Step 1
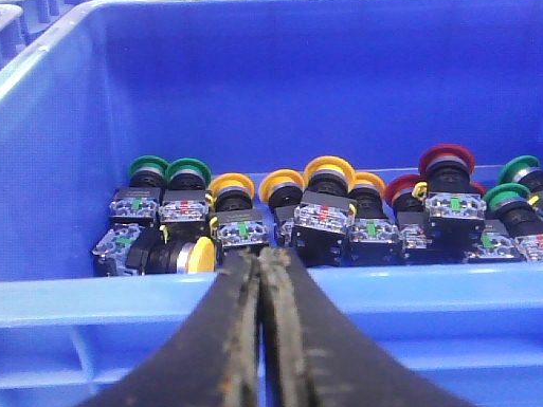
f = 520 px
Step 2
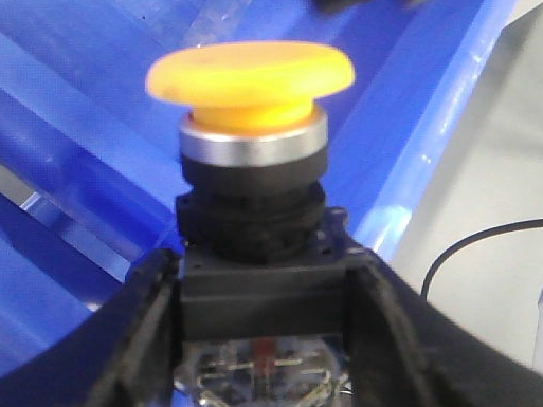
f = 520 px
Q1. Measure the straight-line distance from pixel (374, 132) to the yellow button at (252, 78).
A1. 21.0 centimetres

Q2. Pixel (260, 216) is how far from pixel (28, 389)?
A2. 4.9 centimetres

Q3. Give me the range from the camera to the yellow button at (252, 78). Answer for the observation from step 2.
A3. 8.8 centimetres

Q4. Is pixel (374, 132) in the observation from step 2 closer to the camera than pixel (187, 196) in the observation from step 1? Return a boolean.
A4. True

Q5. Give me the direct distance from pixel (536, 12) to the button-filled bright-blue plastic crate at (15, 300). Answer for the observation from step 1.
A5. 41.9 centimetres

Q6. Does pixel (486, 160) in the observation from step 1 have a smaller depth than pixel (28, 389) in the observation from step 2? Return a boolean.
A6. False

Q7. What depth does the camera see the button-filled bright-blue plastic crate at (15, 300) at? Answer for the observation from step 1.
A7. 13.4 centimetres

